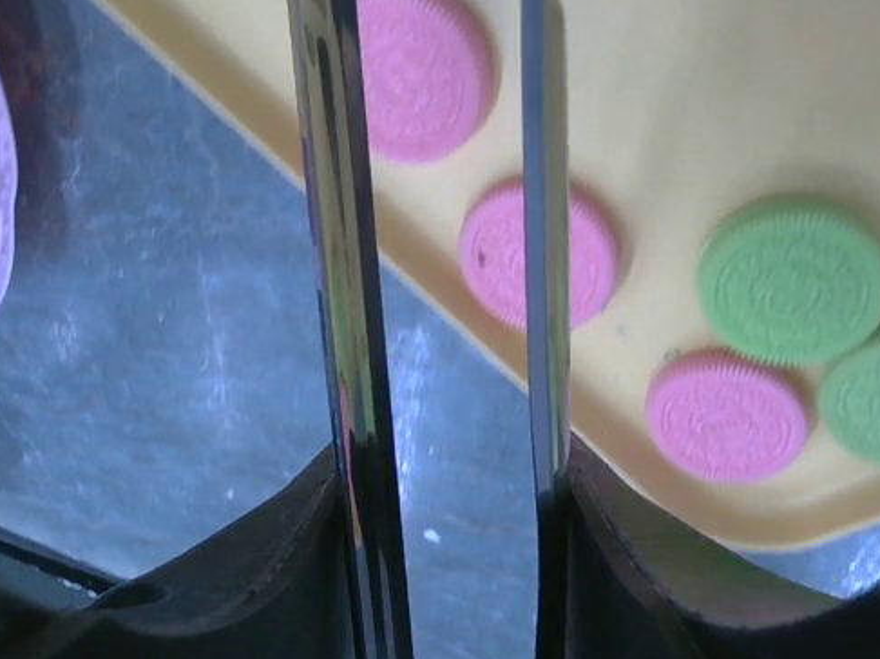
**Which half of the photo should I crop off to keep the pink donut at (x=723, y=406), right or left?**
left

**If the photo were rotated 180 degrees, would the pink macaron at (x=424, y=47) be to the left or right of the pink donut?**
right

